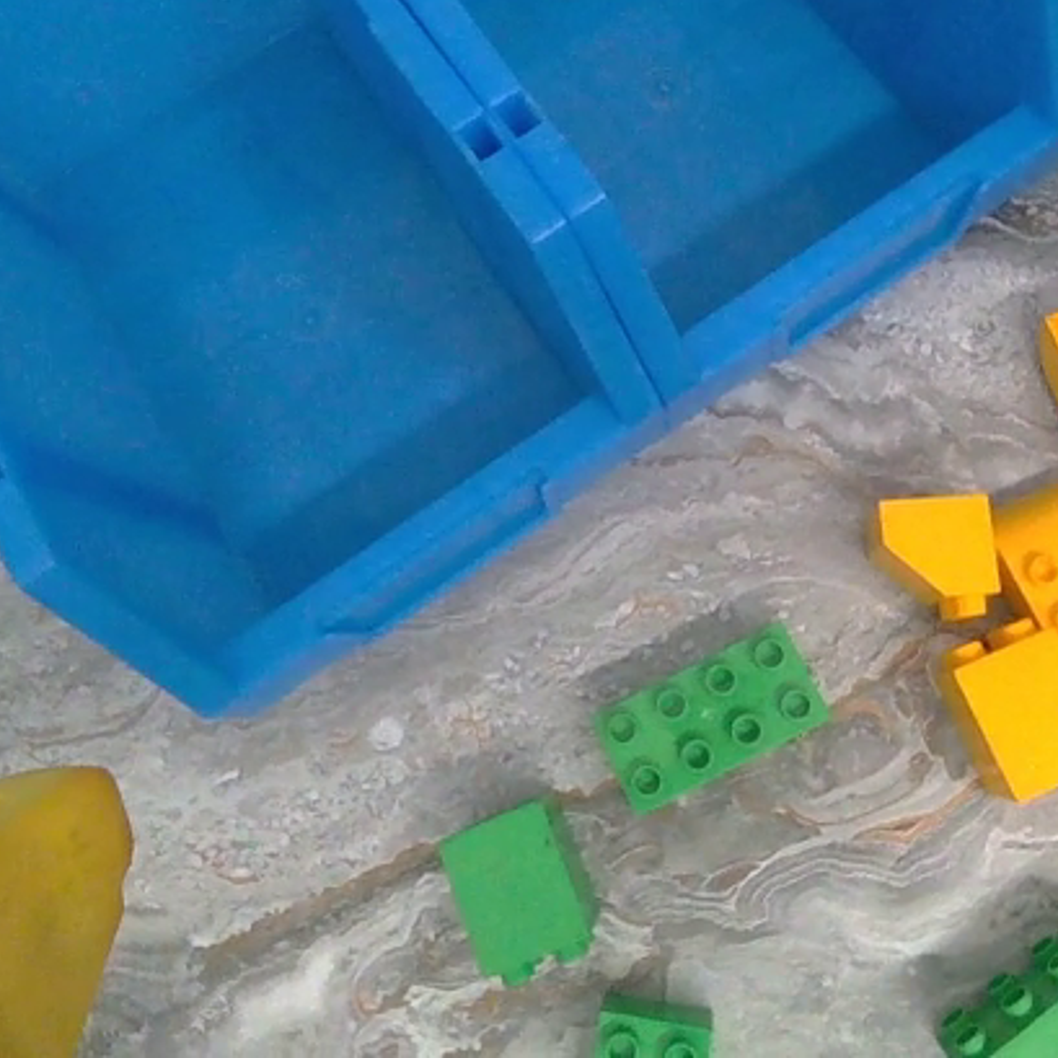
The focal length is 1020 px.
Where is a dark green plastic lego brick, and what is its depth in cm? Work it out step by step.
Location: (717, 715)
Edges: (614, 767), (809, 670)
Size in pixels = sqrt((809 - 614)^2 + (767 - 670)^2) = 218 px
Actual size ≈ 6.3 cm
Depth = focal length * actual size / size in pixels = 1020 * 6.3 / 218 = 29.5 cm
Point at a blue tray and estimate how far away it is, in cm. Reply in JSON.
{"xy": [316, 179], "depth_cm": 37.2}
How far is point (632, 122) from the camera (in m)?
0.367
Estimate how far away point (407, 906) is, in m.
0.309
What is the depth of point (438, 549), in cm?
28.4
